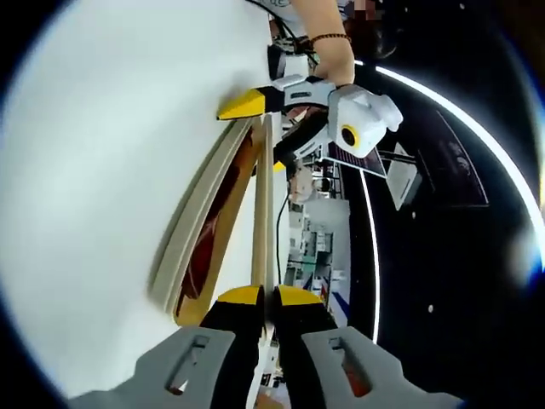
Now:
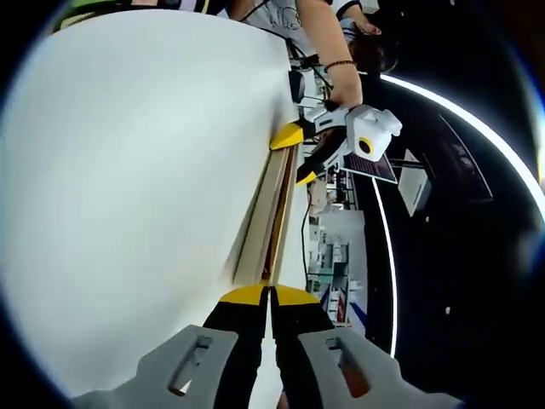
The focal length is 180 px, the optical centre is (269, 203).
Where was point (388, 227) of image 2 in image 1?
[374, 220]
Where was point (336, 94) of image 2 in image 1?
[322, 69]
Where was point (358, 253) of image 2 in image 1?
[342, 243]
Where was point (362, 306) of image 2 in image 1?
[344, 296]
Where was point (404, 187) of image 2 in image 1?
[392, 181]
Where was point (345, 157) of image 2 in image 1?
[329, 145]
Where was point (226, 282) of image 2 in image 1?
[142, 310]
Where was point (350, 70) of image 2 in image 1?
[341, 44]
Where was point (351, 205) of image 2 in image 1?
[337, 194]
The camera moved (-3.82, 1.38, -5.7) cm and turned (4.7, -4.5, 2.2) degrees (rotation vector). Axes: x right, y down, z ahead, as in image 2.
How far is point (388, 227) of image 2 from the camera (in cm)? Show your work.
Same point in image 1: (374, 220)
Lens distortion: too large to triangulate
Depth by eye ≈ 355.4 cm
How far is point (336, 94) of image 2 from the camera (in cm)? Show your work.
Same point in image 1: (322, 69)
Lens distortion: too large to triangulate
Depth by eye ≈ 25.3 cm
